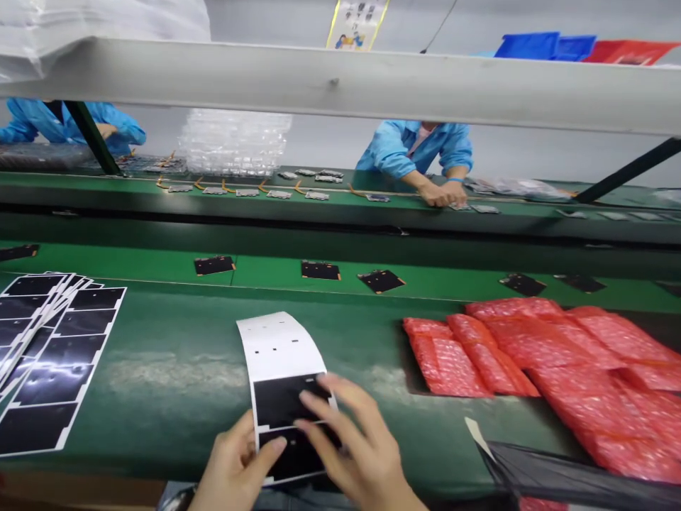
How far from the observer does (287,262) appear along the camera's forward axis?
0.57 meters

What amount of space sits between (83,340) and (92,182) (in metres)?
0.83

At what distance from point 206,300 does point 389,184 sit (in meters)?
1.24

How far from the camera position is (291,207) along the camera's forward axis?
0.81 m

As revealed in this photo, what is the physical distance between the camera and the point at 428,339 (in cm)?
47.6

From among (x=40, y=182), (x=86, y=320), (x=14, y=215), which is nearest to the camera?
(x=86, y=320)

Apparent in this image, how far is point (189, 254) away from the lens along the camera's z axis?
48.2 cm

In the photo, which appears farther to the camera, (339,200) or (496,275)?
(339,200)

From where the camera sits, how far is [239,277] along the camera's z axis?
0.47 meters

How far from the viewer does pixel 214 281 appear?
1.460ft

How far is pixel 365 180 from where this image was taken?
4.454 ft

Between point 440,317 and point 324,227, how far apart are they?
468 millimetres

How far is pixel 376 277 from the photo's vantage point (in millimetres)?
622

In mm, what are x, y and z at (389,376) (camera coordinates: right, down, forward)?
(75, 274, 440)

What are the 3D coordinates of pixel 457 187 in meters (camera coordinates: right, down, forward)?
(0.440, -0.366, 1.127)

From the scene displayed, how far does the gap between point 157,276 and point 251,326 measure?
28.1 centimetres

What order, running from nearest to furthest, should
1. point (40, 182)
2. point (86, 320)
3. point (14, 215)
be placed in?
point (86, 320) < point (14, 215) < point (40, 182)

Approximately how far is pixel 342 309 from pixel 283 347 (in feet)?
0.66

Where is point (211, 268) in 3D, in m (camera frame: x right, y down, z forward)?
(-0.297, 0.044, 0.469)

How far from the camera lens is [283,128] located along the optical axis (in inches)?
29.19

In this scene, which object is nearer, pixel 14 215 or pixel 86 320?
pixel 86 320

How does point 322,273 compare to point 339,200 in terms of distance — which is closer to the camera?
point 322,273

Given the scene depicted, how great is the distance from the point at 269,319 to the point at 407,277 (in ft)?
1.32
